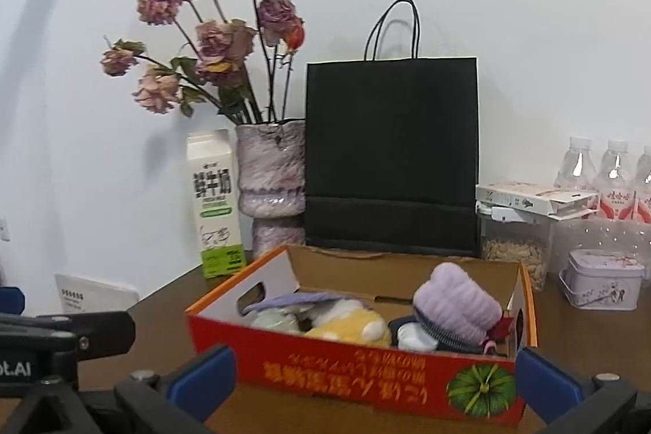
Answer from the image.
the fluffy lilac cloth at (451, 299) actual length - 0.076 m
estimated width of the fluffy lilac cloth at (451, 299) - 0.051 m
line length the red box at (441, 385) to the fluffy lilac cloth at (451, 299) - 0.081 m
the red box at (441, 385) depth estimate - 0.343 m
